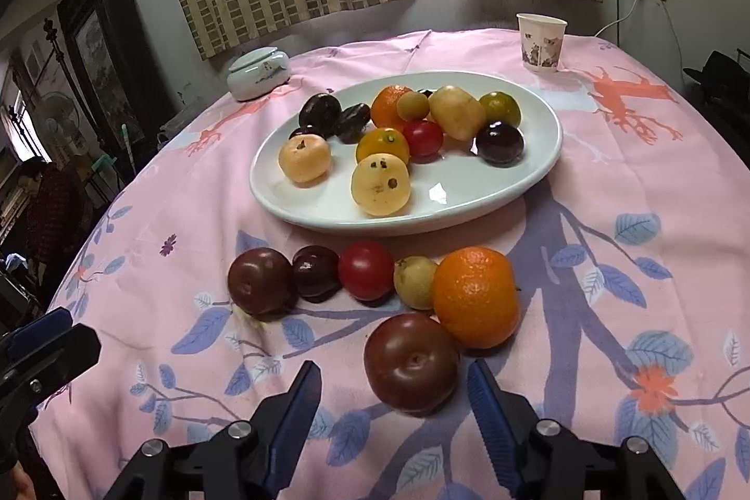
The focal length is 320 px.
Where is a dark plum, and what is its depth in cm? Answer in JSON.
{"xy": [411, 362], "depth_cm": 11.7}
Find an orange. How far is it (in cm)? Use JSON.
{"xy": [475, 296], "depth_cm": 12.5}
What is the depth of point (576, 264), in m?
0.163
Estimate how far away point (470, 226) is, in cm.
19.4
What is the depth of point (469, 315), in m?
0.125
